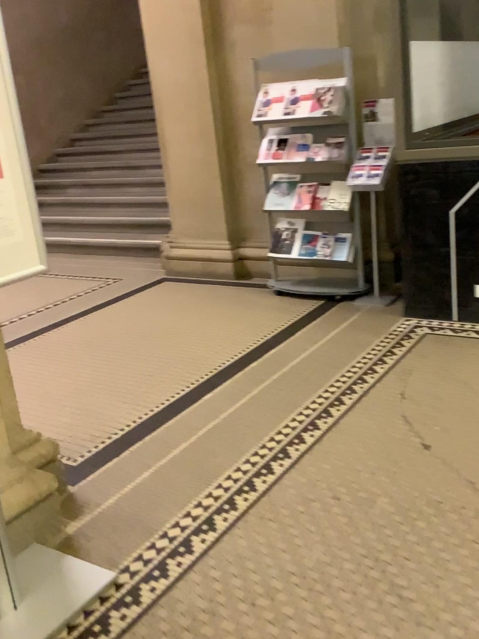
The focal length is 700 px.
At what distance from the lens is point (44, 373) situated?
3.90 meters

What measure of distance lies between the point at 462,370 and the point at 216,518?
1534mm

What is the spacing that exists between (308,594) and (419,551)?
373 millimetres

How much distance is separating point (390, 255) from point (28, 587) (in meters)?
3.09

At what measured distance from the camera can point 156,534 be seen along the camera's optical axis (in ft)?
7.73

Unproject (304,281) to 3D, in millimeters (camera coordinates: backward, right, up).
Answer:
(-4828, 454, 266)

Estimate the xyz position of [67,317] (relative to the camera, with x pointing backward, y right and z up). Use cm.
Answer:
(-489, -119, 2)

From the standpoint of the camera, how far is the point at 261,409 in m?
3.17

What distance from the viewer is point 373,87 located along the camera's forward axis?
4562 millimetres

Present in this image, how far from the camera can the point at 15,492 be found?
88.6 inches

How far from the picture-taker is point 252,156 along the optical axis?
16.1ft

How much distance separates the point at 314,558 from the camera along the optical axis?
7.07 feet

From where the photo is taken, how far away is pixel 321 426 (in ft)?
9.71

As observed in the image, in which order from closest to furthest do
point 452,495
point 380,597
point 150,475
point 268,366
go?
point 380,597, point 452,495, point 150,475, point 268,366

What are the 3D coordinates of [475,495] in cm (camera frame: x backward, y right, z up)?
(-235, 79, -59)

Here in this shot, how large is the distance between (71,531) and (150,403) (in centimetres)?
101

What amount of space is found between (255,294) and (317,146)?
3.71 ft

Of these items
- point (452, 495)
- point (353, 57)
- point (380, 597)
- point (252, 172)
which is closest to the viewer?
point (380, 597)

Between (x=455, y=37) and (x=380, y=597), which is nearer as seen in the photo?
(x=380, y=597)

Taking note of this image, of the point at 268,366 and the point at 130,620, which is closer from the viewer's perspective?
the point at 130,620

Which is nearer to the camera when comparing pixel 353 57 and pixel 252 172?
pixel 353 57

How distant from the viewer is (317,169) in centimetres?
443

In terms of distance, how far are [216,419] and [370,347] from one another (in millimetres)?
1061
